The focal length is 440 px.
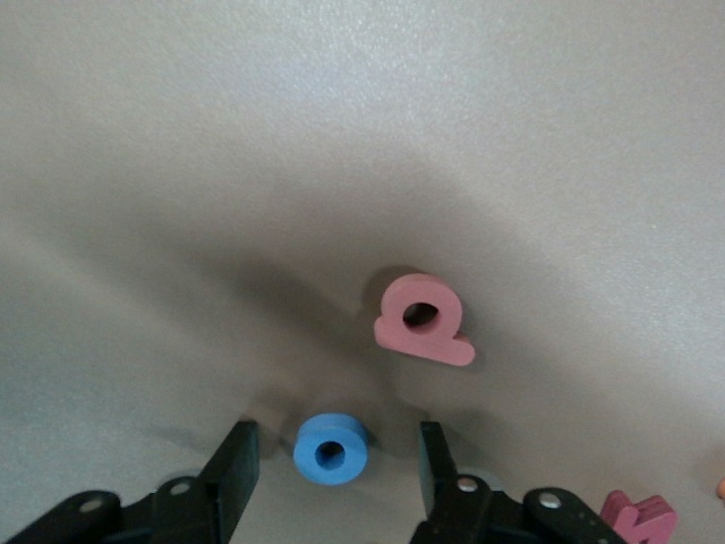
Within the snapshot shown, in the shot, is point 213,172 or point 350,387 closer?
point 213,172

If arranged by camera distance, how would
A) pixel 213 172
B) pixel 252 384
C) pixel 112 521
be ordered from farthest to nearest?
1. pixel 252 384
2. pixel 213 172
3. pixel 112 521

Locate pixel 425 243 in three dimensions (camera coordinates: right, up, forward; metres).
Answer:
(0.018, 0.010, 0.133)

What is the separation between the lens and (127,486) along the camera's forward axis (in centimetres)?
15.5

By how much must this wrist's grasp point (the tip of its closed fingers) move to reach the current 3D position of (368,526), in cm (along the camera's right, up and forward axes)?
(1.1, -3.3, 0.2)

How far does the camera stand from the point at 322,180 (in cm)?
12.6

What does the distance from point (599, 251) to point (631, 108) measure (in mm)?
42

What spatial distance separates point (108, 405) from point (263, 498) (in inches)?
2.49

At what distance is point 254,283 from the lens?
0.134 metres

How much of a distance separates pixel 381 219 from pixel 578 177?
60mm

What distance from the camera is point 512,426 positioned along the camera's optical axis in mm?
155

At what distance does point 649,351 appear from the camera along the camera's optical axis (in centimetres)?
14.9

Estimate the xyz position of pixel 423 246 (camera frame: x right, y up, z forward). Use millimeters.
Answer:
(17, 9, 133)

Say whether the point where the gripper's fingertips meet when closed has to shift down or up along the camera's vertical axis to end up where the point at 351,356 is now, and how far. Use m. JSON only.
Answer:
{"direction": "up", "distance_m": 0.036}

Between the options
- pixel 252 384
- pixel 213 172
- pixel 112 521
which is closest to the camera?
pixel 112 521

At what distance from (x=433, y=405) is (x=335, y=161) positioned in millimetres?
87

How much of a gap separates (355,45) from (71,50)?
0.073m

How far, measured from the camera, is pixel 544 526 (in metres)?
0.097

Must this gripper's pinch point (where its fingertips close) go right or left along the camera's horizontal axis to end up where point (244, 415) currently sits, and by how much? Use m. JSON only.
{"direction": "left", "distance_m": 0.031}

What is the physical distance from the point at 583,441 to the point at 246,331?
12.6 cm

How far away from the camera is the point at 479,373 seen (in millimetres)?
148

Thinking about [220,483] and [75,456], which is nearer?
[220,483]

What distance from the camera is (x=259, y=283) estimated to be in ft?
0.441

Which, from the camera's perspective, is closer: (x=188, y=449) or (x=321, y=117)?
(x=321, y=117)

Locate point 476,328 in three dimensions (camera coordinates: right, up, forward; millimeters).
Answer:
(36, -17, 143)

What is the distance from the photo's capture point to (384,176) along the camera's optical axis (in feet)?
0.414

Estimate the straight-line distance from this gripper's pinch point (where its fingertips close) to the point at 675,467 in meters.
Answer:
0.128
